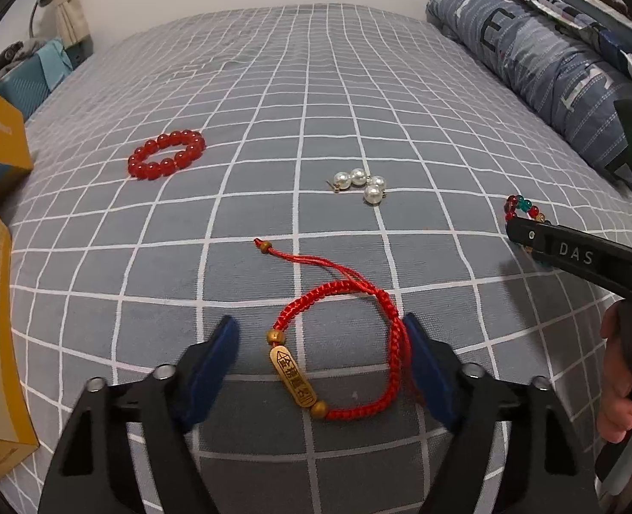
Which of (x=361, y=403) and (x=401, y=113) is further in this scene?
(x=401, y=113)

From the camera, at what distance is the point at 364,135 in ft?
0.698

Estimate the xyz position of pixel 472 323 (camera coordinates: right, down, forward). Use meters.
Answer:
(0.083, 0.036, 0.120)

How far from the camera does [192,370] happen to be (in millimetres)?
71

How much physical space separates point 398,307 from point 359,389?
44 millimetres

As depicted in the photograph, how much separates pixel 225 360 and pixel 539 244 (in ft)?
0.544

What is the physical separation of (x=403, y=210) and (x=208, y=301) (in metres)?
0.127

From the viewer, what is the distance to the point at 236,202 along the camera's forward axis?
157mm

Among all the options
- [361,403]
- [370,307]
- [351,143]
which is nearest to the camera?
[361,403]

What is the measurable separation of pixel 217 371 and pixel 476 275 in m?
0.143

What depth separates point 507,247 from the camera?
0.488 ft

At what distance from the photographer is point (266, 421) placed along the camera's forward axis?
0.307ft

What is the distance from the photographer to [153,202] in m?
0.158

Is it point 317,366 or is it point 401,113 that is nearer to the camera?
point 317,366

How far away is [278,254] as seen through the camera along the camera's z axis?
0.441 feet

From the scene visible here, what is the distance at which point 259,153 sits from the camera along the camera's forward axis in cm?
19.0

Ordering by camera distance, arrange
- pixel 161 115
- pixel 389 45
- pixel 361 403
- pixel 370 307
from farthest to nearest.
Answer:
1. pixel 389 45
2. pixel 161 115
3. pixel 370 307
4. pixel 361 403

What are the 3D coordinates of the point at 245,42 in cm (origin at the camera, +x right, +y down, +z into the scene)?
(-16.9, -50.6, 45.3)

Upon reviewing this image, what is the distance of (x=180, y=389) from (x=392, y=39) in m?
0.808

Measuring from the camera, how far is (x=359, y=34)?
1.658 ft

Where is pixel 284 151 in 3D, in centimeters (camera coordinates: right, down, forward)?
(-2.4, -8.1, 19.1)

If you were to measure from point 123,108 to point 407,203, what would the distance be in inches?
16.63

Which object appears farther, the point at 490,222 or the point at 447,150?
the point at 447,150
